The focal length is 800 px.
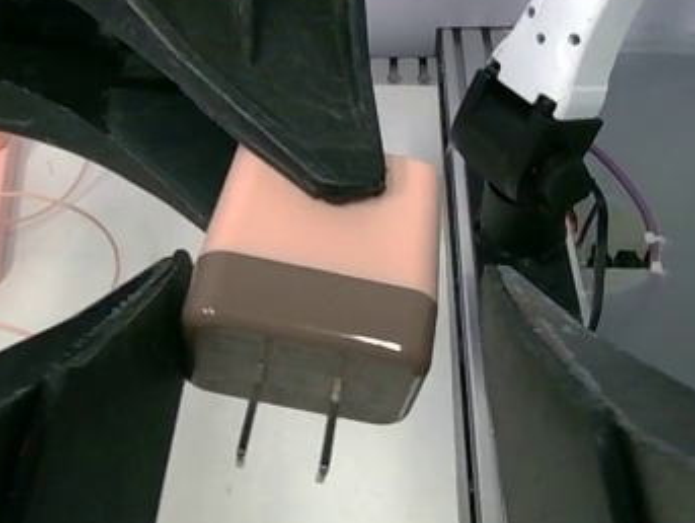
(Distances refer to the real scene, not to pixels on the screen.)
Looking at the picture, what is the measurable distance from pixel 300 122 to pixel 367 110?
1.3 cm

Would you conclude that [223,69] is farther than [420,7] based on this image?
No

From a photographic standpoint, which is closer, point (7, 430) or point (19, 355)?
point (7, 430)

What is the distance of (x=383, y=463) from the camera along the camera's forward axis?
501 millimetres

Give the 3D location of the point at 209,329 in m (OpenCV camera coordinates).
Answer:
(-0.022, 0.010, 0.127)

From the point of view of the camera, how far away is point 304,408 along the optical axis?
0.461ft

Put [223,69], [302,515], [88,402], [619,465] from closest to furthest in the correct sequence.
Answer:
[619,465] → [88,402] → [223,69] → [302,515]

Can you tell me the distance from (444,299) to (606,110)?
27.0 centimetres

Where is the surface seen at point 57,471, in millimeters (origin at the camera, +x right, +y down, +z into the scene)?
(-32, 23, 90)

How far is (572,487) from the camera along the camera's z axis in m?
0.083

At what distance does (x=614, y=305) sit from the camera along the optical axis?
57.1cm

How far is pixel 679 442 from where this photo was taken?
7.0 cm

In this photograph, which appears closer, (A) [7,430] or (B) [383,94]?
(A) [7,430]

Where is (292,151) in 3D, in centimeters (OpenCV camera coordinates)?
(-1.0, -2.0, 13.9)

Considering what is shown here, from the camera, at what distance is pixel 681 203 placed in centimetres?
63.4

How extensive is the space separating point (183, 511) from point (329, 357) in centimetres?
39.0

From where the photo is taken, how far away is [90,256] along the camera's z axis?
61.2 centimetres

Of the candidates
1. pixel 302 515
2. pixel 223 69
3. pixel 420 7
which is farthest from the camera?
pixel 420 7

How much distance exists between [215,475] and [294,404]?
1.247 ft

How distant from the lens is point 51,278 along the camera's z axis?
0.599 meters

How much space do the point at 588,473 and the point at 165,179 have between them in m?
0.122

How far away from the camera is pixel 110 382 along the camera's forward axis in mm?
106

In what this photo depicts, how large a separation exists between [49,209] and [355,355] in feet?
1.886
